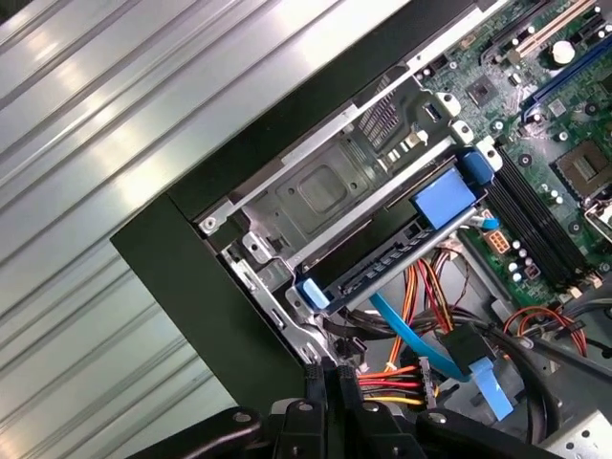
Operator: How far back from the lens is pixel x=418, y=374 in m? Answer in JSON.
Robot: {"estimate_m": 0.177}
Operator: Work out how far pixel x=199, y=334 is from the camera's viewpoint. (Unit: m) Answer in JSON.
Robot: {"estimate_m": 0.178}
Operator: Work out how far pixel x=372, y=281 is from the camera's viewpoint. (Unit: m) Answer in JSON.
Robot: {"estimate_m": 0.203}
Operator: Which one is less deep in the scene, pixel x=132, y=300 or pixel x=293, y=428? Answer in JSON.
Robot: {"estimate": "pixel x=293, y=428"}
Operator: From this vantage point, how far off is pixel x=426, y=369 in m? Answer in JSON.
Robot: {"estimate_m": 0.175}
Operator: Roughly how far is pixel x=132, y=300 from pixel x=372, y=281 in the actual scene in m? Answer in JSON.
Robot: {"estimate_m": 0.251}
